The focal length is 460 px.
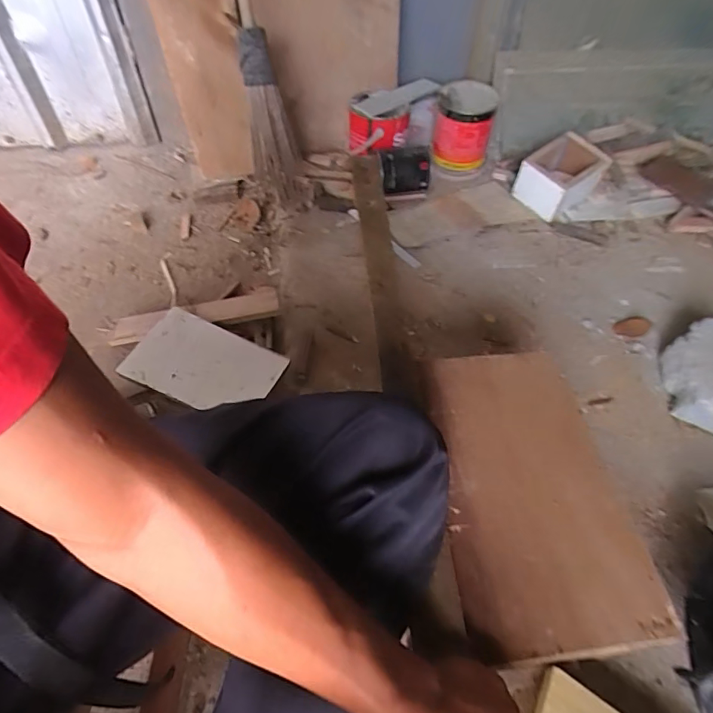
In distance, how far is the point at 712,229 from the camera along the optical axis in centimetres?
107.3

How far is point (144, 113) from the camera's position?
1.257m

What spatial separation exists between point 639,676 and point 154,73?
1.484 metres

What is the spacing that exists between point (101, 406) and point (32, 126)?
1.427 m

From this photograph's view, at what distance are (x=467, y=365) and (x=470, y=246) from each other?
55.6 cm

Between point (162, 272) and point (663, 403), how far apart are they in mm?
1021

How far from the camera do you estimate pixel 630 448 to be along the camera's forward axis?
75.7 cm

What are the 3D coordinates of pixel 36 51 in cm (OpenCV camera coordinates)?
(-79.0, -75.4, 113.9)

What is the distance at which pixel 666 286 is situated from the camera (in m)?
0.983

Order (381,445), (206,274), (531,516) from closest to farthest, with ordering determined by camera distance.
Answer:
(381,445) < (531,516) < (206,274)

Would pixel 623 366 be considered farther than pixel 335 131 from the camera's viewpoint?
No

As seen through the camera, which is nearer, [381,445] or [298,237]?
[381,445]

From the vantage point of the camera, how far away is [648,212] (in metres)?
1.125

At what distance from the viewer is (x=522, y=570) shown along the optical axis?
43.3 centimetres

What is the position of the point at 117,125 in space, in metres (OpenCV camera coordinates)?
(-0.664, -0.641, 1.282)

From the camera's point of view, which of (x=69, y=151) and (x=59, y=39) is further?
(x=69, y=151)

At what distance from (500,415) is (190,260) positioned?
32.01 inches

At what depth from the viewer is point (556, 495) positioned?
479 mm

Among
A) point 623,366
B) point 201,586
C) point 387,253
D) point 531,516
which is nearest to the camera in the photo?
point 201,586

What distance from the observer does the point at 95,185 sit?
1.241m

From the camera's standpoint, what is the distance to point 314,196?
3.653 feet

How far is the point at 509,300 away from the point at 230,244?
64.4 centimetres

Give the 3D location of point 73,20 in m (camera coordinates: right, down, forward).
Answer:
(-0.679, -0.808, 1.109)
